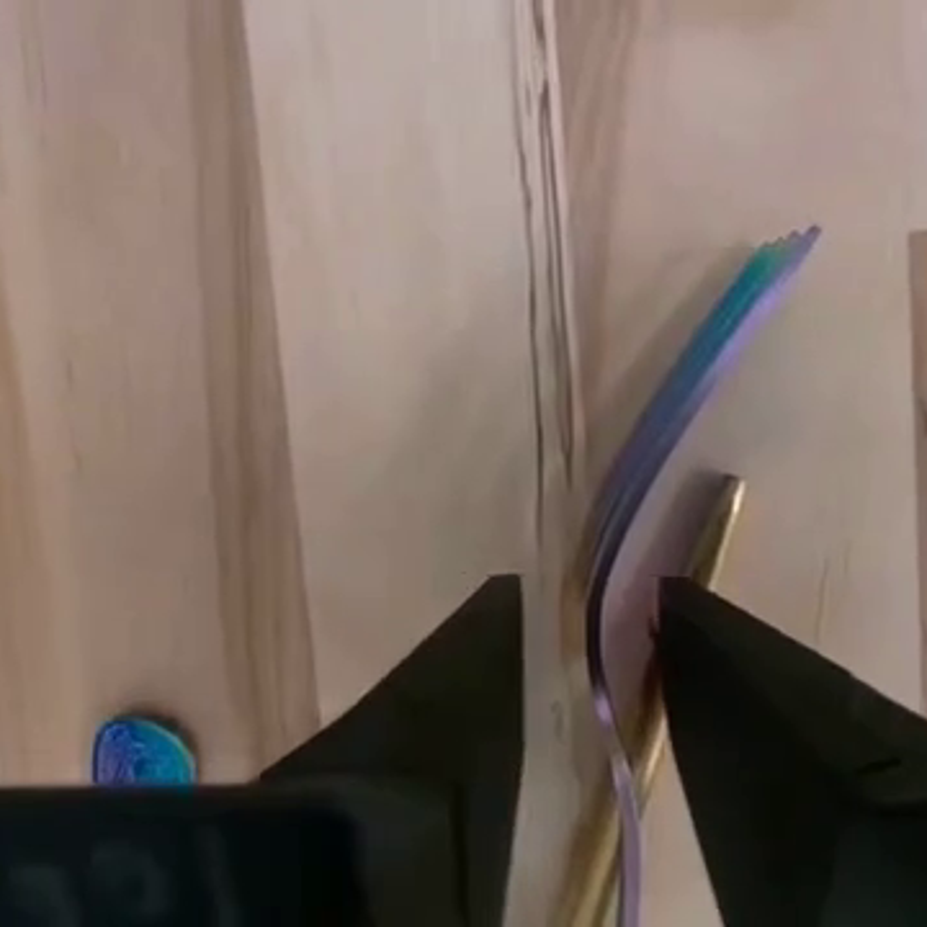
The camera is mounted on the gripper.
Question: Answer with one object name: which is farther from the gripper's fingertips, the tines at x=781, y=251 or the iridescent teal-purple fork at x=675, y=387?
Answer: The tines

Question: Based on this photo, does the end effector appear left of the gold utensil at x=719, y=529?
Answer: Yes

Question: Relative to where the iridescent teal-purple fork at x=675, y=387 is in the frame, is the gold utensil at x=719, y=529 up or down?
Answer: Down

